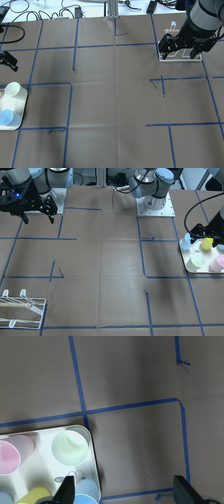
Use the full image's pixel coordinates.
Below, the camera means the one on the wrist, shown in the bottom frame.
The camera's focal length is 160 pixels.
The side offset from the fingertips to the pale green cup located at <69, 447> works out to 12.2 cm left.
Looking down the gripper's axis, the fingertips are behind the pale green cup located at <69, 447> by 23.9 cm.
